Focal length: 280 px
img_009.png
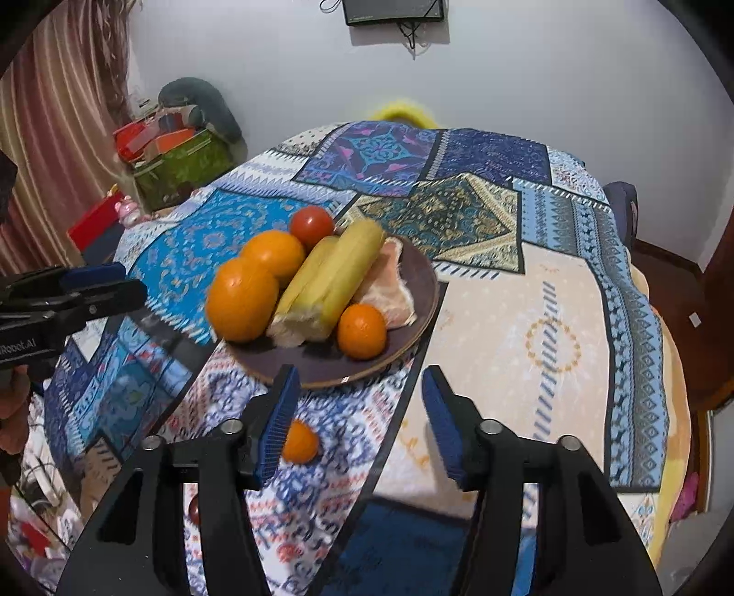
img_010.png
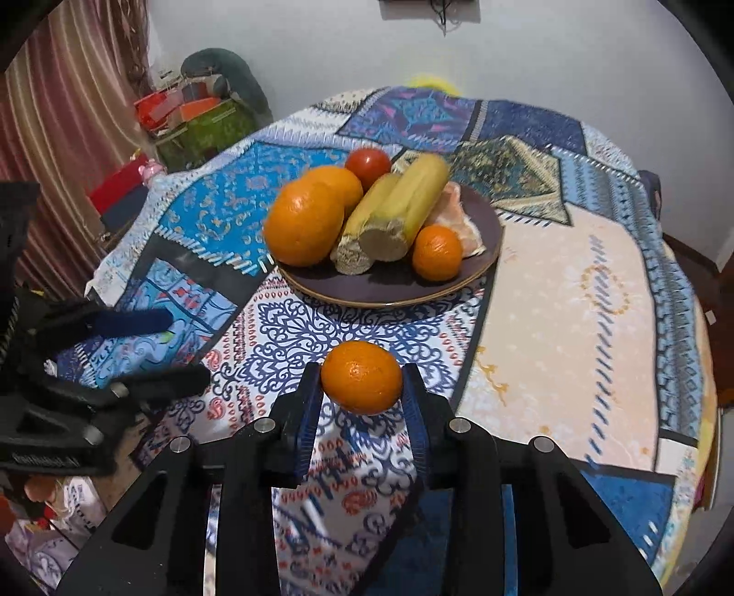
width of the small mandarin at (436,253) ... 33 millimeters
